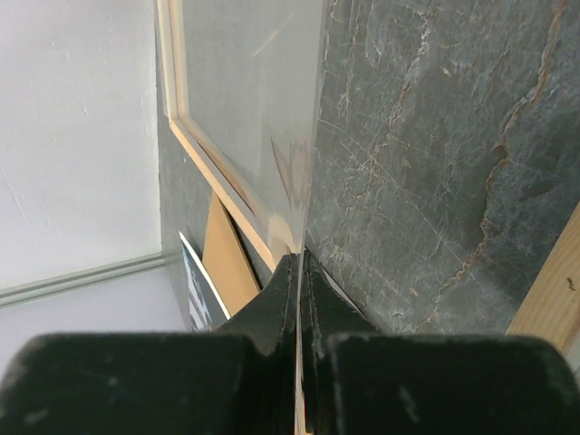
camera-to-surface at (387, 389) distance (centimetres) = 3.0
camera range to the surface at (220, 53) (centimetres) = 32.3
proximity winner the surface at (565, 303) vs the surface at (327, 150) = surface at (565, 303)
